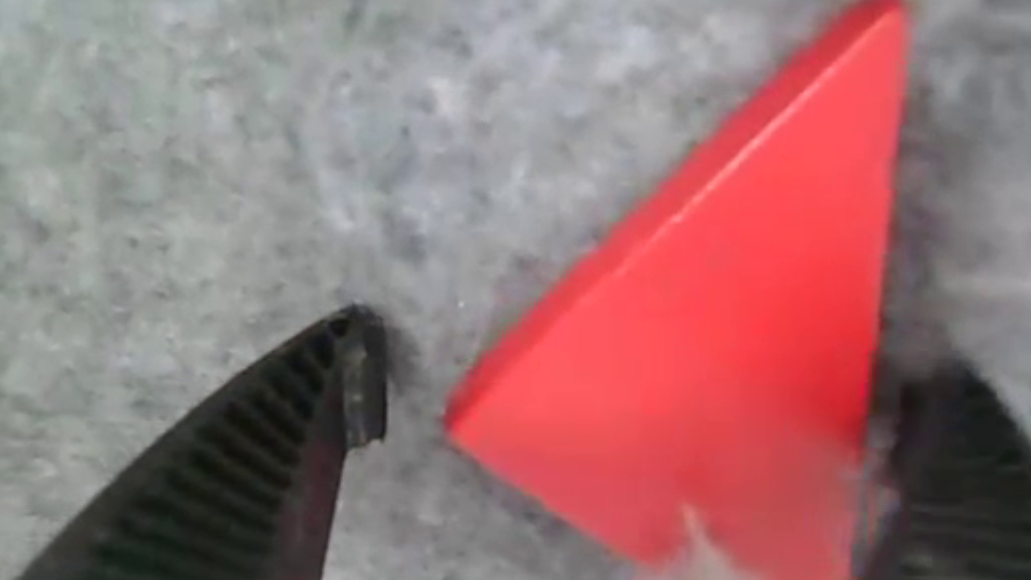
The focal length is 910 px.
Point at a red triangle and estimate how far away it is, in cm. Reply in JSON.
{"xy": [687, 371], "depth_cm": 10.5}
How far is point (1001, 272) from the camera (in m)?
0.107
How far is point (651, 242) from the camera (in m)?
0.100
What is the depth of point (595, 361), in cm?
10.5
